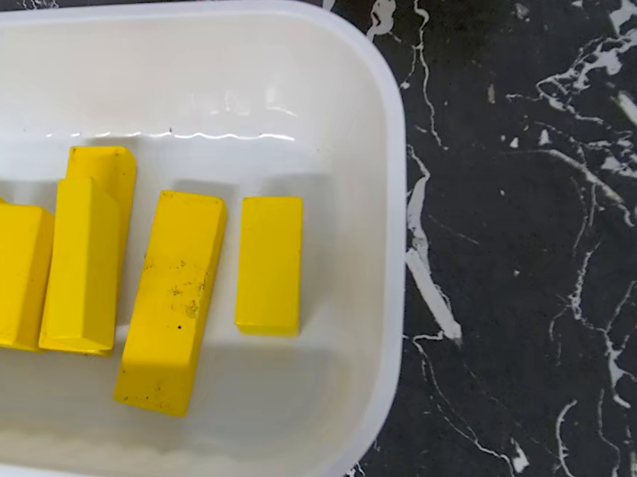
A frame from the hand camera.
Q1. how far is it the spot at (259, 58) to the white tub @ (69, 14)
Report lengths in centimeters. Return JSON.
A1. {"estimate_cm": 7.5}

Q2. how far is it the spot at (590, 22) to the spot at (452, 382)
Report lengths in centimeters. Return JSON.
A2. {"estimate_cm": 16.6}

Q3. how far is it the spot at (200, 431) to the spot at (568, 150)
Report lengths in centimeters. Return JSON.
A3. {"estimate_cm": 19.4}

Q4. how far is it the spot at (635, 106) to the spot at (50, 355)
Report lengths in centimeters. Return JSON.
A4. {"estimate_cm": 27.6}

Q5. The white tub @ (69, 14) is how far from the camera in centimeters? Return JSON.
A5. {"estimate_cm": 18.4}

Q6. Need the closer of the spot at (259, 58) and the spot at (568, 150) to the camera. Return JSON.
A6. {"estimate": "spot at (259, 58)"}

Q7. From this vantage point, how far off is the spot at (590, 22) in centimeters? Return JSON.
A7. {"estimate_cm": 26.4}

